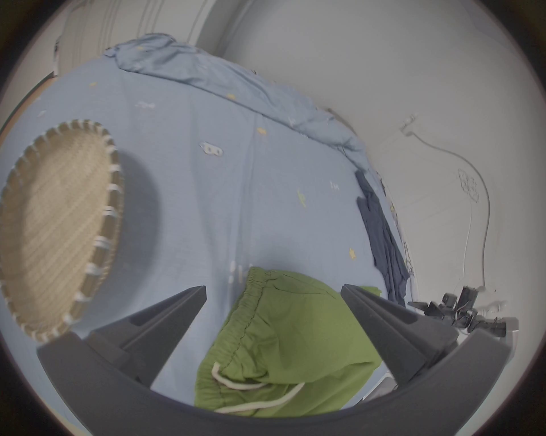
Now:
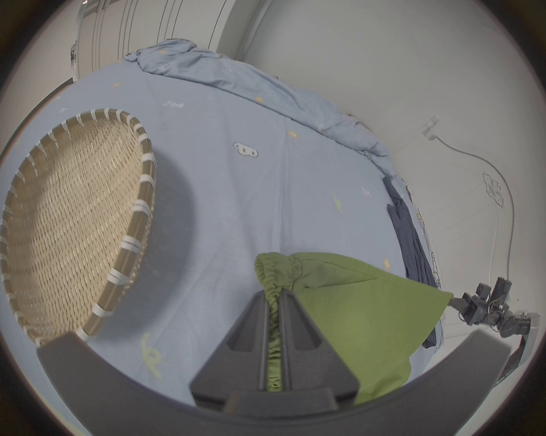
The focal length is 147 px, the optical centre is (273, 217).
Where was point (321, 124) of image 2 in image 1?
[293, 119]
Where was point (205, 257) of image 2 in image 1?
[168, 250]
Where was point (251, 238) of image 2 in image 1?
[210, 233]
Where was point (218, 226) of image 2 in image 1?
[180, 223]
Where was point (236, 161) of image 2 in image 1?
[200, 160]
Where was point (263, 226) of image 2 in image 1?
[222, 221]
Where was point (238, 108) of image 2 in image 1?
[208, 106]
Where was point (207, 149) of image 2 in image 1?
[173, 150]
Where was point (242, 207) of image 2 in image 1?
[203, 204]
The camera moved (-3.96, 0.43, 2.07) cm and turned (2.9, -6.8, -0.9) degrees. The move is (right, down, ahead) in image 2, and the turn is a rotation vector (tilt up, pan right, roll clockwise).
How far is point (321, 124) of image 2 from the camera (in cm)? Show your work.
Same point in image 1: (293, 119)
Lens distortion: too large to triangulate
Estimated depth ~ 48.5 cm
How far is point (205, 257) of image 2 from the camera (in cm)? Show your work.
Same point in image 1: (168, 250)
Lens distortion: too large to triangulate
Estimated depth ~ 16.2 cm
